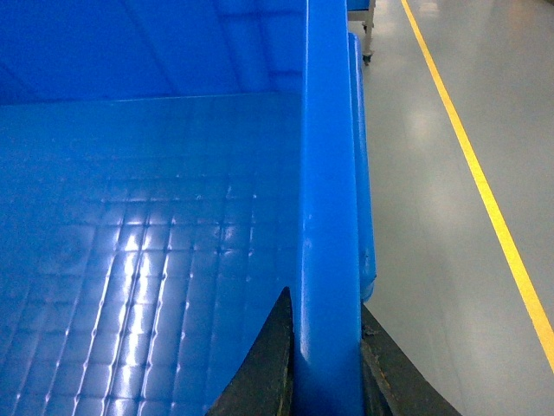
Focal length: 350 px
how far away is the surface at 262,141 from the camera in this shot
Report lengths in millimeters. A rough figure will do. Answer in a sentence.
Measured from the camera, the surface at 262,141 is 299 mm away.
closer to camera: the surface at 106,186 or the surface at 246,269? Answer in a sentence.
Between the surface at 106,186 and the surface at 246,269, the one closer to the camera is the surface at 246,269.
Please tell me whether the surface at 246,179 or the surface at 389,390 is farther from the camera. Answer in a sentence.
Between the surface at 246,179 and the surface at 389,390, the greater distance from the camera belongs to the surface at 246,179.
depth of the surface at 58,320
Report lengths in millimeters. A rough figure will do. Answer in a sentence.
The z-distance from the camera to the surface at 58,320 is 256 mm.
